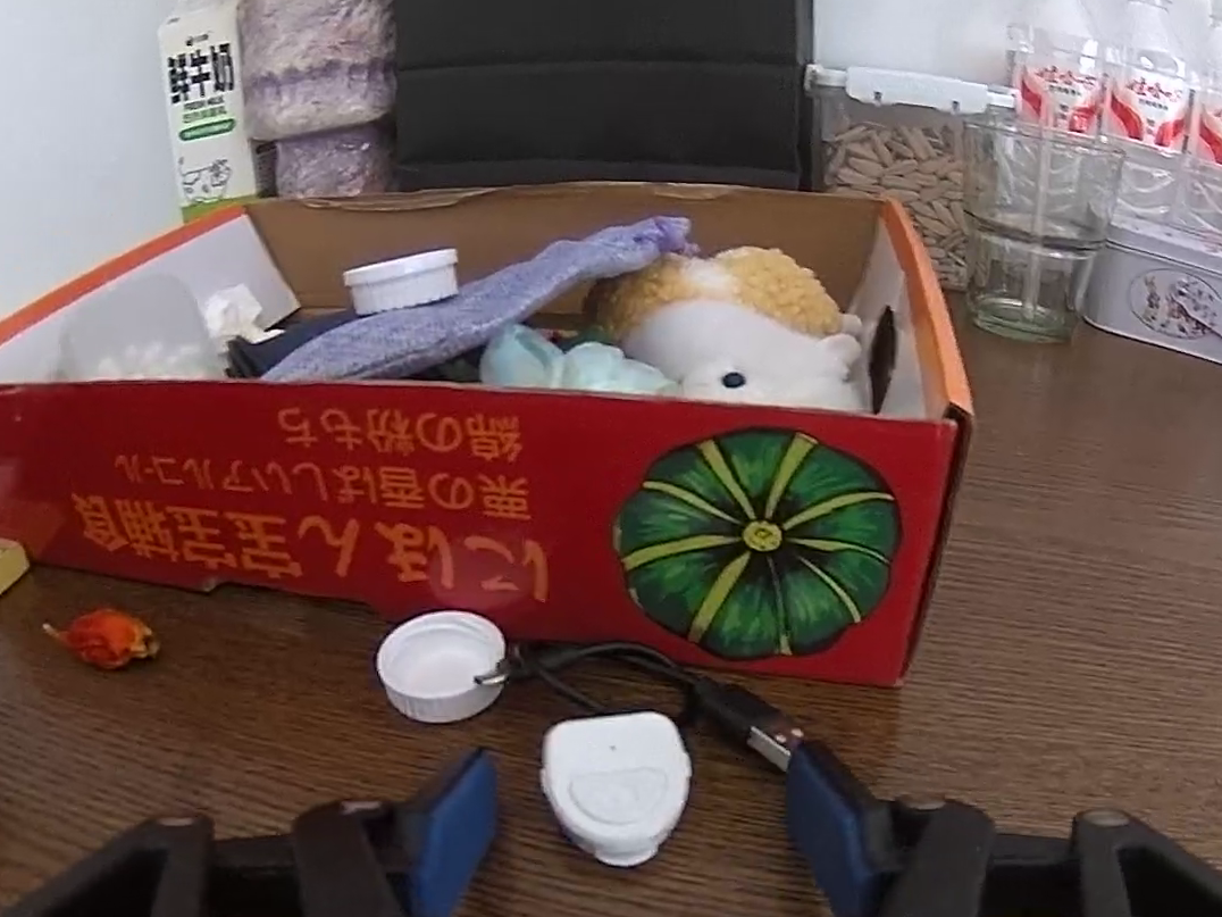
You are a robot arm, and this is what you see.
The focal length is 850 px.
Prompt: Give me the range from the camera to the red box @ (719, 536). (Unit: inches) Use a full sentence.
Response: From the viewpoint of this photo, the red box @ (719, 536) is 6.9 in away.

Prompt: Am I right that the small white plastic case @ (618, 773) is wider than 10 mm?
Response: Yep.

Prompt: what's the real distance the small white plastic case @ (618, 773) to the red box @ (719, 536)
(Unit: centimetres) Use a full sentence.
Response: As the crow flies, the small white plastic case @ (618, 773) to the red box @ (719, 536) is 5.2 cm.

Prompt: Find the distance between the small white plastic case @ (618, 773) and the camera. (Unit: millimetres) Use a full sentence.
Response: The small white plastic case @ (618, 773) has a depth from the camera of 160 mm.

